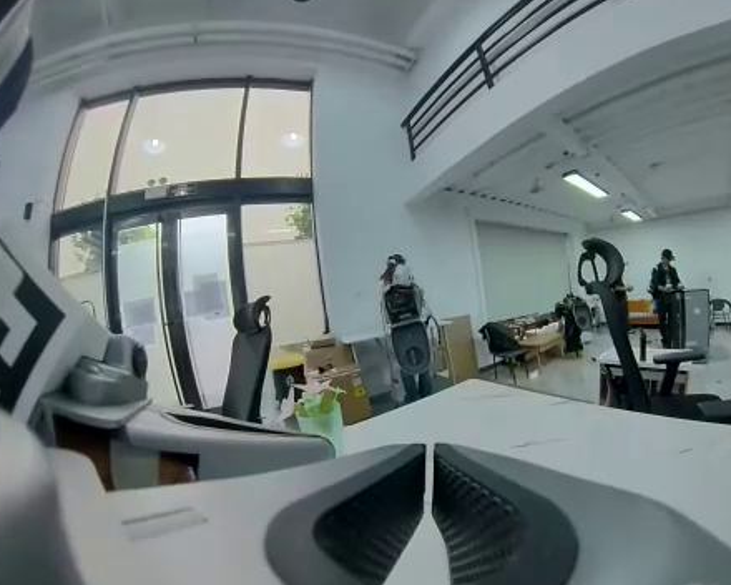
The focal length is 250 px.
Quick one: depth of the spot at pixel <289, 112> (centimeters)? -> It's 320.5cm away.
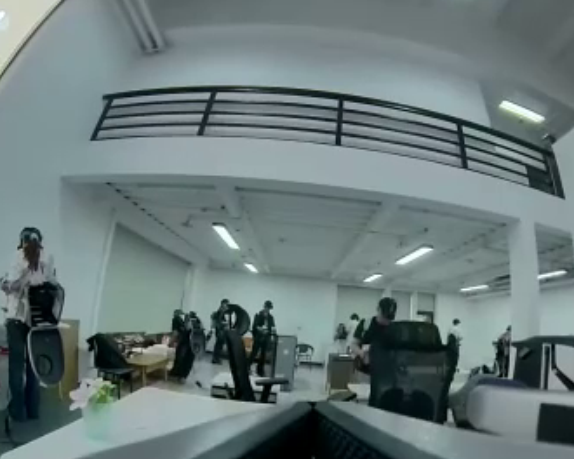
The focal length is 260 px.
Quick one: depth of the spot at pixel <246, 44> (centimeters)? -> It's 338.4cm away.
